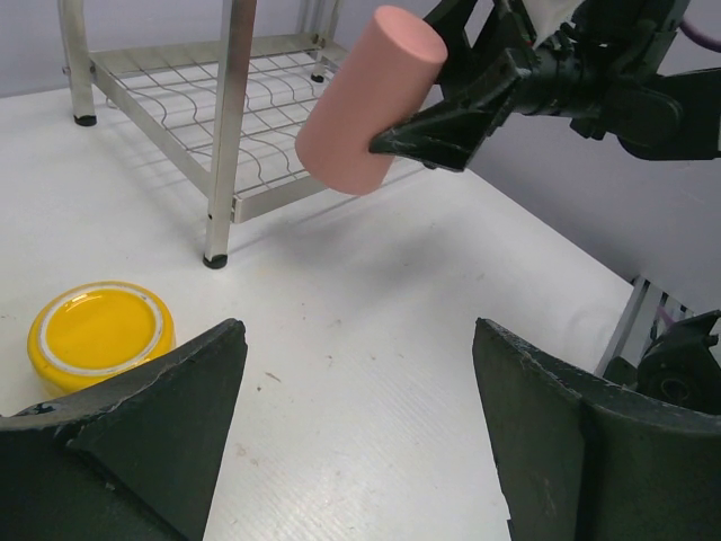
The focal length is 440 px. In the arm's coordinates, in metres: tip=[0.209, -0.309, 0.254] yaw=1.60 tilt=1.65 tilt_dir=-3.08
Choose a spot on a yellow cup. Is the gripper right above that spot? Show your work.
Yellow cup: at (101, 329)
Where the gripper would land: (261, 522)
Offset right in the picture ≈ -0.127 m
Offset up in the picture ≈ 0.078 m
Picture right, in the arm's axes = (cos(yaw), sin(yaw)) = (cos(1.60), sin(1.60)) = (-0.029, 1.000)
Picture up, in the arm's axes = (-sin(yaw), cos(yaw)) = (-1.000, -0.029)
Move = offset right · picture right + offset up · picture up = -0.127 · (-0.029, 1.000) + 0.078 · (-1.000, -0.029) = (-0.074, -0.129) m
Goal = tip + move = (0.209, -0.309) + (-0.074, -0.129) = (0.135, -0.438) m
Distance to move = √((-0.074)² + (-0.129)²) = 0.149 m
Lined up (within 0.02 m)? 0.149 ≥ 0.02, so no
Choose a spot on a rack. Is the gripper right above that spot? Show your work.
Rack: at (223, 106)
Where the gripper would land: (261, 522)
Offset right in the picture ≈ -0.093 m
Offset up in the picture ≈ 0.222 m
Picture right, in the arm's axes = (cos(yaw), sin(yaw)) = (cos(1.60), sin(1.60)) = (-0.029, 1.000)
Picture up, in the arm's axes = (-sin(yaw), cos(yaw)) = (-1.000, -0.029)
Move = offset right · picture right + offset up · picture up = -0.093 · (-0.029, 1.000) + 0.222 · (-1.000, -0.029) = (-0.219, -0.099) m
Goal = tip + move = (0.209, -0.309) + (-0.219, -0.099) = (-0.010, -0.408) m
Distance to move = √((-0.219)² + (-0.099)²) = 0.240 m
Lined up (within 0.02 m)? 0.240 ≥ 0.02, so no
